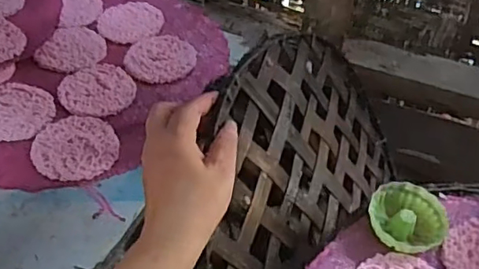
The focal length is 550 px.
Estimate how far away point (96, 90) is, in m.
0.575
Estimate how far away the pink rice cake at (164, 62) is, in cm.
62.4
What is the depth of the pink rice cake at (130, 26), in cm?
67.7
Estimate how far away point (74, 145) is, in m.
0.514
